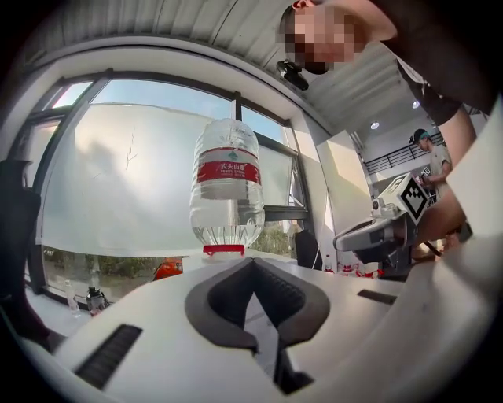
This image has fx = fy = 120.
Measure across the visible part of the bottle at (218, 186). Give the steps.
True size ~ 19.8 cm
Opposite edges: (192, 186), (261, 186)
Size in pixels = 261 - 192 = 69 px
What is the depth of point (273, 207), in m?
1.047
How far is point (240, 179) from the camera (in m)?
0.308
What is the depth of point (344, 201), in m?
1.005
